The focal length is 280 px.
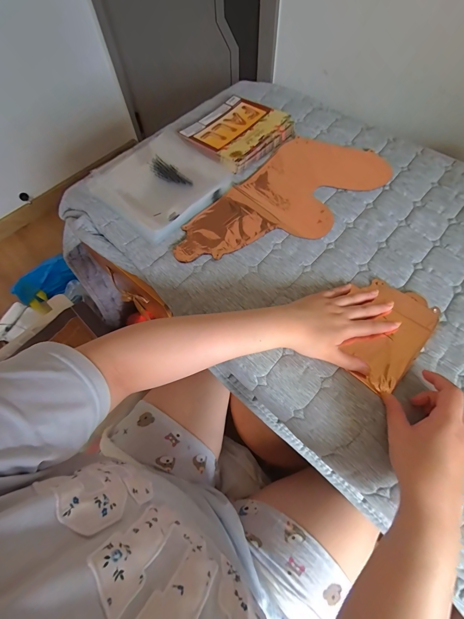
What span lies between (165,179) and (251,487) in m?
0.666

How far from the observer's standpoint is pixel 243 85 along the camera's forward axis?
0.716 metres

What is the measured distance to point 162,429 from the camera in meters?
0.527

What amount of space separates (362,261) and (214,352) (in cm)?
29.4

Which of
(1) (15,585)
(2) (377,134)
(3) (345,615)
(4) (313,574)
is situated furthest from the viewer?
(2) (377,134)

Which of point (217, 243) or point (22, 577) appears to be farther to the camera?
point (217, 243)

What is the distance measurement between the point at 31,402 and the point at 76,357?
6.2 centimetres

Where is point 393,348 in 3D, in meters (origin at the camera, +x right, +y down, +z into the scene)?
(0.225, 0.054, 0.384)

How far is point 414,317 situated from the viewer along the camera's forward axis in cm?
39.8

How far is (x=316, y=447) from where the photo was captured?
0.385m

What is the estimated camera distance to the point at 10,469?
0.725 ft

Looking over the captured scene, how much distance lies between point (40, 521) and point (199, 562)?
0.151 metres

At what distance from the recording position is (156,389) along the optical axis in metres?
0.609

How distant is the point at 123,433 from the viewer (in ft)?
1.752

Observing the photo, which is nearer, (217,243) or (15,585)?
(15,585)

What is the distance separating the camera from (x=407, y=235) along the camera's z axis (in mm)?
479

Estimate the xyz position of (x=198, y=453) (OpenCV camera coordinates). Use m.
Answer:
(-0.065, 0.283, 0.540)

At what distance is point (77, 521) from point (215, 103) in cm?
82.1

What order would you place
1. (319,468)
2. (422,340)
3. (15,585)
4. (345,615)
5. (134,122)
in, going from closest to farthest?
(15,585) < (345,615) < (422,340) < (319,468) < (134,122)

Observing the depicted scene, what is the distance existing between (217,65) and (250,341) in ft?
5.672

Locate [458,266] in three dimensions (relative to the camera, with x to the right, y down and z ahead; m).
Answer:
(0.367, -0.069, 0.446)

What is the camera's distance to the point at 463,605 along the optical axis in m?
0.433

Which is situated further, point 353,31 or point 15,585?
point 353,31
